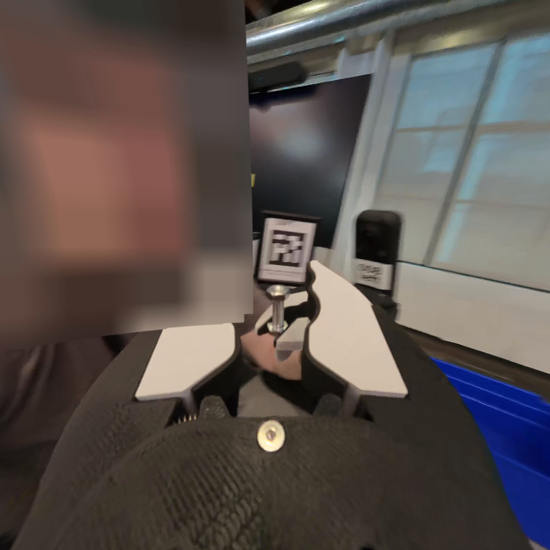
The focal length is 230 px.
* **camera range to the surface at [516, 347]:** 2.2 m.
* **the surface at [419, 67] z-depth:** 2.3 m.
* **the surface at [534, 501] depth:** 0.3 m.
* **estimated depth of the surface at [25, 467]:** 0.3 m.
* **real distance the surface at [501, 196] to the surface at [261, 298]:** 2.8 m.
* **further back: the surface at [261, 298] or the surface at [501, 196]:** The surface at [501, 196].
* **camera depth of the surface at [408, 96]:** 2.4 m.
